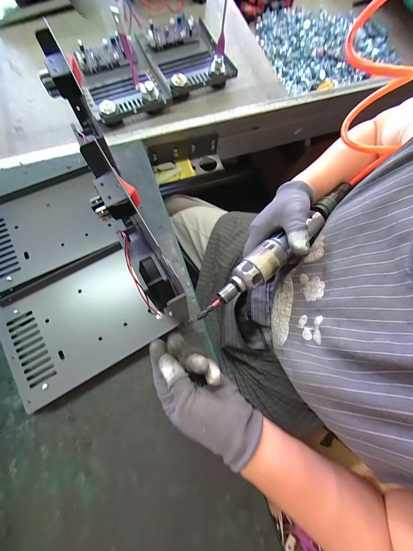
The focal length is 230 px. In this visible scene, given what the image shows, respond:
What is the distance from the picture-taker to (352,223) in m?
0.253

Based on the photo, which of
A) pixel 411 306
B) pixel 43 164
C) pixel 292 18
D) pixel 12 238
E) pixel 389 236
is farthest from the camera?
pixel 292 18

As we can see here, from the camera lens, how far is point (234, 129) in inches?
19.06

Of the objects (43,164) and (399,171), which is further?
(43,164)

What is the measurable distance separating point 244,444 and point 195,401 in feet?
0.204

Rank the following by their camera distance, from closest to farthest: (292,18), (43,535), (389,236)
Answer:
(389,236), (43,535), (292,18)

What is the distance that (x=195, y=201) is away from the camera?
60.2 cm

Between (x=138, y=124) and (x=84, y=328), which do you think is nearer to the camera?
(x=84, y=328)

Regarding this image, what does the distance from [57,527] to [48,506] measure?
0.081 feet

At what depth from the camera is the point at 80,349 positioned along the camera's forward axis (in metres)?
0.305

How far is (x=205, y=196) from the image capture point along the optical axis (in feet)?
2.961

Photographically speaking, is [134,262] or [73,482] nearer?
[134,262]

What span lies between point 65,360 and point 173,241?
225 millimetres

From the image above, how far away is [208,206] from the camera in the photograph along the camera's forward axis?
0.590 meters

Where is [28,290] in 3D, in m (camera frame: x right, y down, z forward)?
(-0.249, 0.021, 0.318)

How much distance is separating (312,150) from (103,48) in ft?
2.324

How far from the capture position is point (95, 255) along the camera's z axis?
1.074 feet

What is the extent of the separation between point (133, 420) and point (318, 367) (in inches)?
9.34

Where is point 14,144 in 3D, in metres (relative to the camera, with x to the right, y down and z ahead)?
(-0.346, -0.237, 0.410)

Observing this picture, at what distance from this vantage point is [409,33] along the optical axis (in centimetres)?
63.9

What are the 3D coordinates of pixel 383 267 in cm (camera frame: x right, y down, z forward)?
(17.0, -0.7, 21.9)

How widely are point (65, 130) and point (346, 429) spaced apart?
615 millimetres

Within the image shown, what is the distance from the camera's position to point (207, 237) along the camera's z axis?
54.1cm
